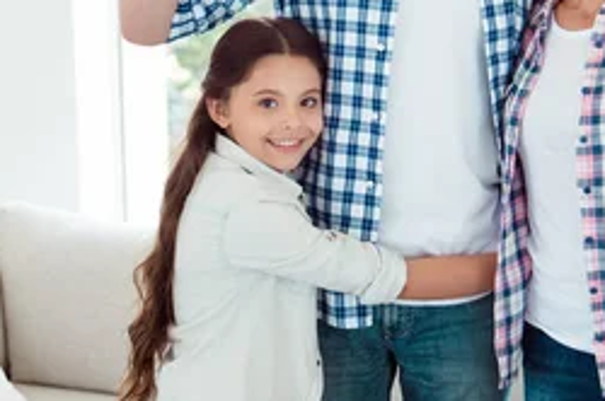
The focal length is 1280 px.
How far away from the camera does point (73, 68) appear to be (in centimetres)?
386

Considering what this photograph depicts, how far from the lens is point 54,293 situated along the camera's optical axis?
306 cm

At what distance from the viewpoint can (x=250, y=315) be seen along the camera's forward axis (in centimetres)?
173

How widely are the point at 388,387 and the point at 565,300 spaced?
295 mm

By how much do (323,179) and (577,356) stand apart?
400 millimetres

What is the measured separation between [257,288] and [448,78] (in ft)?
1.24

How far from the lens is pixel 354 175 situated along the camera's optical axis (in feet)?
5.62

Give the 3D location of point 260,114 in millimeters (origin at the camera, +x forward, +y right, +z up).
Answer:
(1694, -56, 114)

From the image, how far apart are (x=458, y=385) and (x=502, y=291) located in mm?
151

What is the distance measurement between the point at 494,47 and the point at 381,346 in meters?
0.43

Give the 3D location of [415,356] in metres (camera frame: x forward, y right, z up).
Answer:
(1.76, 0.15, -0.21)

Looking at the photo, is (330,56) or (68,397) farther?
(68,397)

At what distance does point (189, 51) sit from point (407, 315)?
2398 millimetres

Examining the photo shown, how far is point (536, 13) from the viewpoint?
1721 millimetres

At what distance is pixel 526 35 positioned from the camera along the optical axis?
173 centimetres

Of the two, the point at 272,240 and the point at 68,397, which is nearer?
the point at 272,240

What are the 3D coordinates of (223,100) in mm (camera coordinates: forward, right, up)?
(1738, -107, 137)

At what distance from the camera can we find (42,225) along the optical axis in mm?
3114

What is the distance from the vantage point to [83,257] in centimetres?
305

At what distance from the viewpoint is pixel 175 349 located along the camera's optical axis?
70.2 inches

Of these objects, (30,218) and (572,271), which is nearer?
(572,271)
